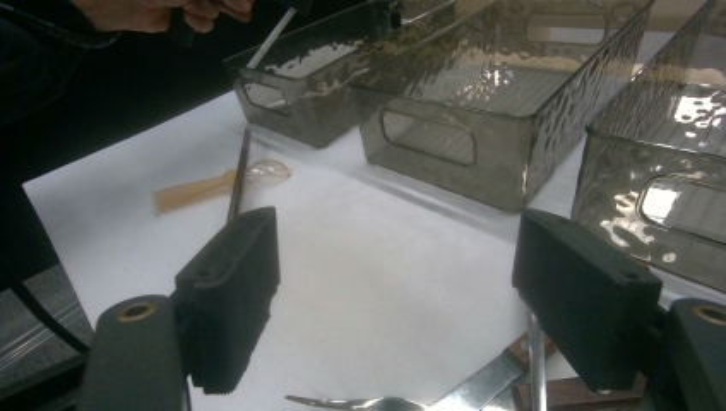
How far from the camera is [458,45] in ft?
1.312

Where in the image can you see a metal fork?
[377,401]

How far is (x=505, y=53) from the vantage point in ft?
1.500

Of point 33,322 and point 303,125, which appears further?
point 33,322

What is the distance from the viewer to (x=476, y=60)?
43.9 cm

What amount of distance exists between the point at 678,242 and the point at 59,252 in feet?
1.480

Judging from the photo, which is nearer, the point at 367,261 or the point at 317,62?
the point at 367,261

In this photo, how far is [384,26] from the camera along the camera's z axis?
56.5cm

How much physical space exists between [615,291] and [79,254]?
0.384 meters

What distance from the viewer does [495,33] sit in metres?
0.444

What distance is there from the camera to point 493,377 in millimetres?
174

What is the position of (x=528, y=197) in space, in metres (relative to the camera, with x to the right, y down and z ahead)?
(0.117, -0.006, 0.261)

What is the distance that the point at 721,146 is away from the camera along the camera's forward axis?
11.09 inches

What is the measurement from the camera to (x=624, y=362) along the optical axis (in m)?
0.068

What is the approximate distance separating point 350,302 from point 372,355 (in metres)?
0.039

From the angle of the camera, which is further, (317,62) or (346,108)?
(317,62)

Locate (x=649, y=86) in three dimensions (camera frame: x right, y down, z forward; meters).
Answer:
(0.203, -0.084, 0.260)

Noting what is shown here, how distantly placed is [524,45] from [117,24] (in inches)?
17.01
